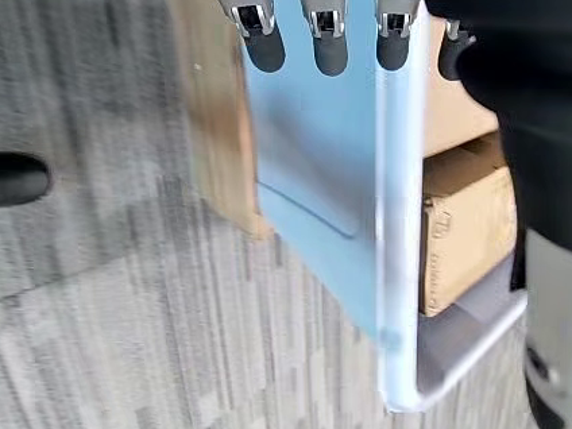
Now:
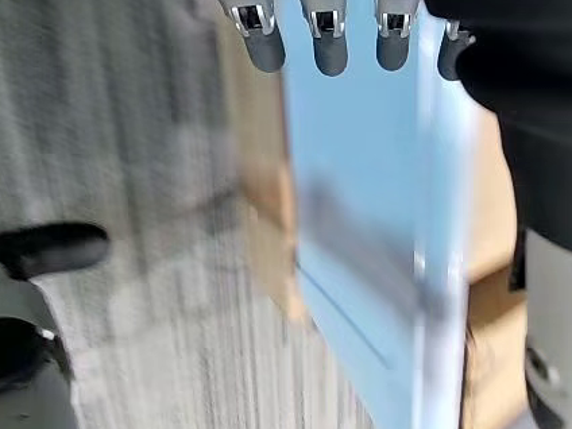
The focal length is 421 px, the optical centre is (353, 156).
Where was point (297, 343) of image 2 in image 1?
[261, 278]
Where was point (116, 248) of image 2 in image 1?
[58, 181]
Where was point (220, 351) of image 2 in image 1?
[180, 288]
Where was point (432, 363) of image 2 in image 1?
[391, 210]
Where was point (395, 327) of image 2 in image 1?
[355, 198]
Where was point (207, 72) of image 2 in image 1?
out of view
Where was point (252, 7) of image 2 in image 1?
on the gripper
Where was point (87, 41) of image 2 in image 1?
out of view
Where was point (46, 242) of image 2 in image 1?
out of view
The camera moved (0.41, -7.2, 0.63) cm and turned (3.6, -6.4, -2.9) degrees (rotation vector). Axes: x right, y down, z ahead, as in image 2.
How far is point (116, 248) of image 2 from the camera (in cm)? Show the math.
In image 1: (58, 181)
Lens distortion: small
Without the rotation = (58, 181) rotated by (-3.6, 6.4, 2.9) degrees = (121, 192)
Parallax in y = 192 - 248 = -56 px
Pixels from centre = 192 - 156 = 36 px
Depth = (focal length * move down - pixels from centre * move ahead) / parallax = (421 * (-7.2) - 36 * 0.63) / (-56) = (-3031.2 - 22.68) / (-56) = -3053.88 / (-56) = 54.5 cm
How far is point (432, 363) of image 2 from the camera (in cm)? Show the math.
In image 1: (391, 210)
Lens distortion: small
Without the rotation = (391, 210) rotated by (-3.6, 6.4, 2.9) degrees = (436, 241)
Parallax in y = 241 - 363 = -122 px
Pixels from centre = 241 - 156 = 85 px
Depth = (focal length * move down - pixels from centre * move ahead) / parallax = (421 * (-7.2) - 85 * 0.63) / (-122) = (-3031.2 - 53.55) / (-122) = -3084.75 / (-122) = 25.3 cm
